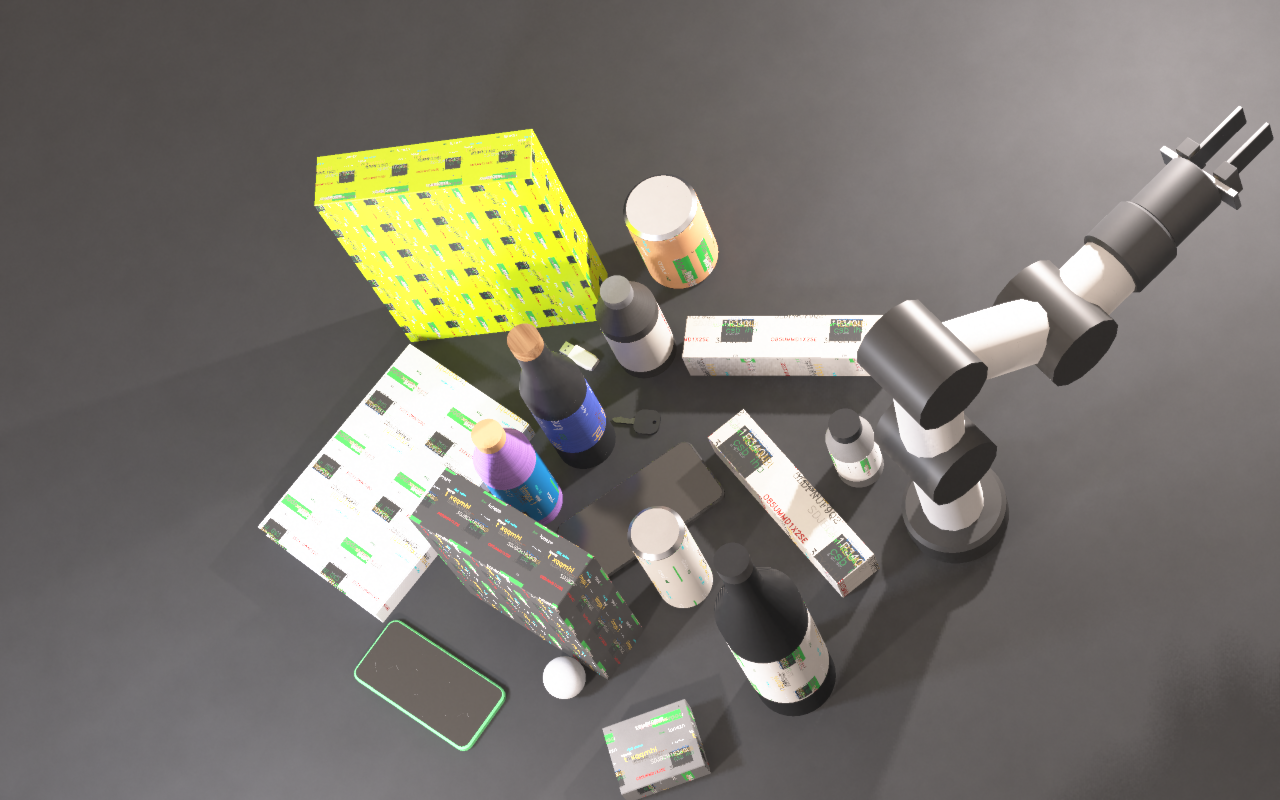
<question>Could you estimate how far the box at <775, 345> is from the camera? I need it in m. Format: JSON</question>
<answer>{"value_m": 2.38}</answer>
<question>How far is the book at <384, 481> from me, looking through this camera? I need it in m. Format: JSON</question>
<answer>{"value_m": 2.44}</answer>
<question>Give the depth of the bottle at <561, 400> relative to the camera. I need it in m. Format: JSON</question>
<answer>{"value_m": 2.29}</answer>
<question>What's the range from the camera to the point at <414, 471>? I need it in m. Format: JSON</question>
<answer>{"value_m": 2.44}</answer>
<question>Along the viewing direction, how far away is the point at <1079, 247>? I need it in m. Format: JSON</question>
<answer>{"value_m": 2.40}</answer>
<question>Check whether the distance from the camera to the point at <523, 508> exceeds 5 m. Format: JSON</question>
<answer>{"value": false}</answer>
